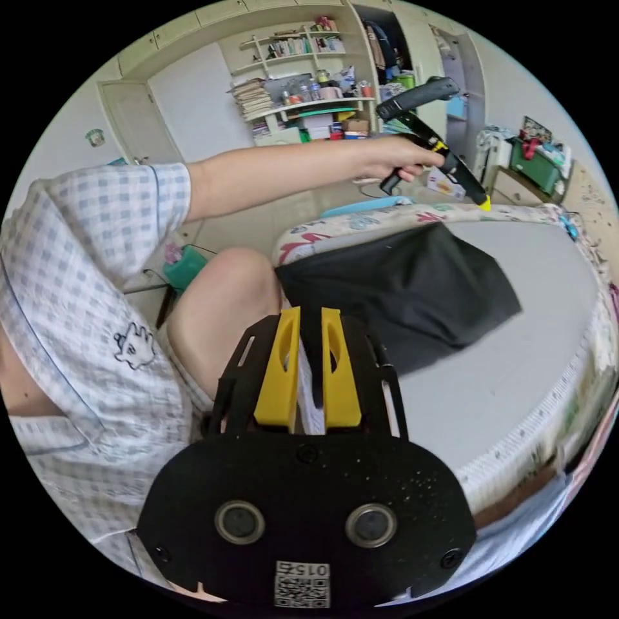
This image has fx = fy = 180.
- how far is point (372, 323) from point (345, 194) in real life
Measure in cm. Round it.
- The distance is about 170 centimetres.
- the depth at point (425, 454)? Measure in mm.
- It's 40 millimetres away.
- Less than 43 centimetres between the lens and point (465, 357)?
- Yes.
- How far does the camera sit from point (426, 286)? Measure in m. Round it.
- It's about 0.26 metres away.
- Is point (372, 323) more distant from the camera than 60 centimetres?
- No.
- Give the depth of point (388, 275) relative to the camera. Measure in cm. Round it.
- It's roughly 28 centimetres from the lens.
